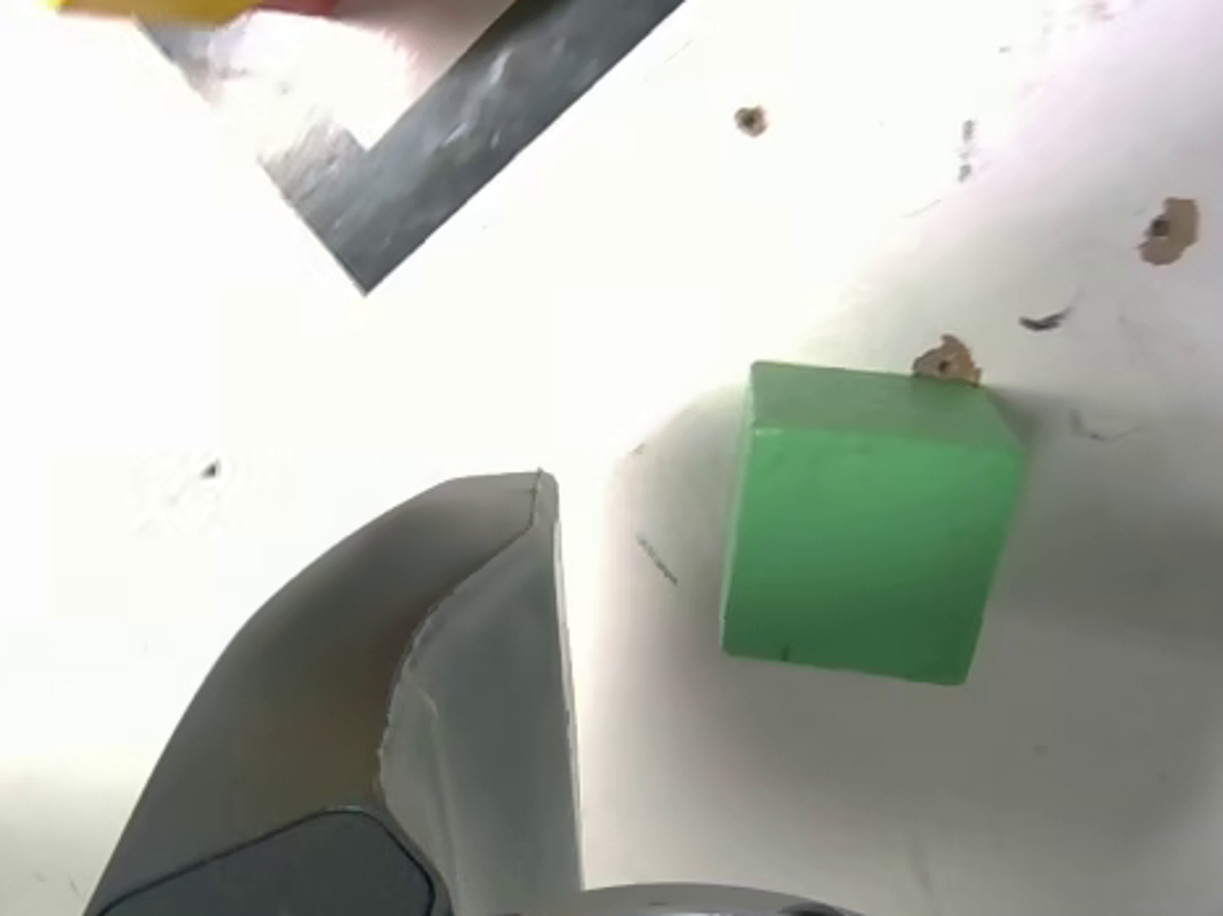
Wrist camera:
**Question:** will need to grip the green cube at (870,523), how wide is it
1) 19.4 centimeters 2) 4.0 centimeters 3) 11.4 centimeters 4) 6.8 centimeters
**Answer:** 2

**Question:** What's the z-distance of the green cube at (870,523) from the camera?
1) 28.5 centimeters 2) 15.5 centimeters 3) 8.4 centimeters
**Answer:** 2

